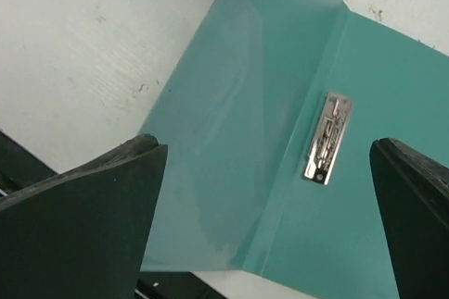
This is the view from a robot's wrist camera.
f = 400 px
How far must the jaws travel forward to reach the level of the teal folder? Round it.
Approx. 2 inches
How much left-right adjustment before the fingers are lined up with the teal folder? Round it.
Right: 2 inches
